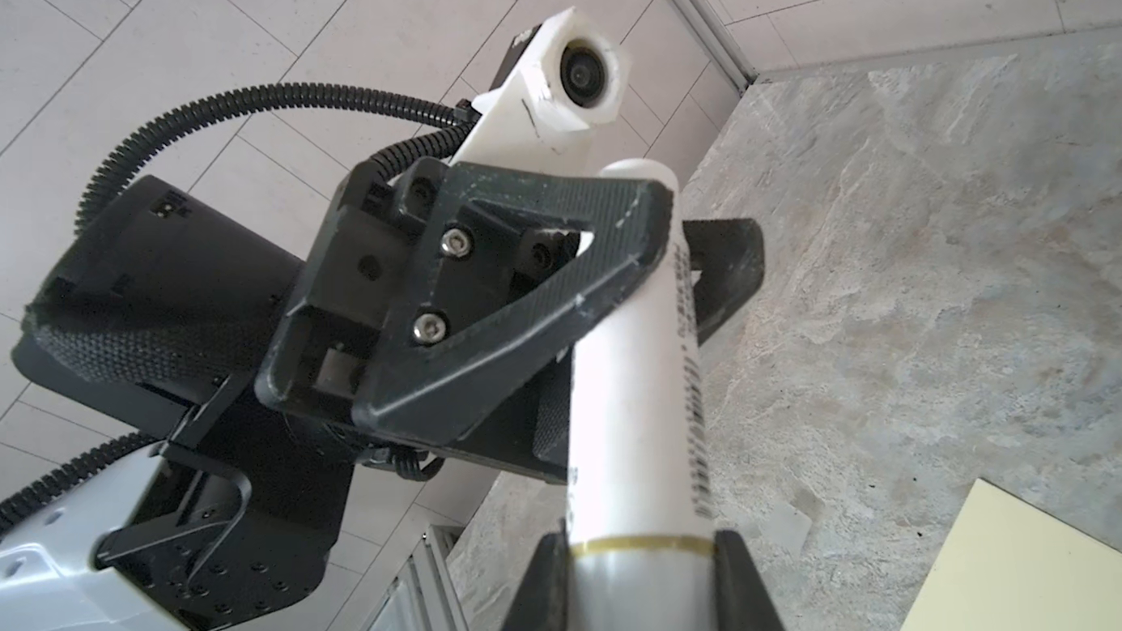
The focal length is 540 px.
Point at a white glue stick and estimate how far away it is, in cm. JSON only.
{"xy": [640, 505], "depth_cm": 8.8}
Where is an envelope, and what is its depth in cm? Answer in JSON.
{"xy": [1039, 620], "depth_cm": 27.8}
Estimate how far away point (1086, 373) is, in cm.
32.3
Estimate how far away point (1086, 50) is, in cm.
44.0
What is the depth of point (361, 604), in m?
0.684
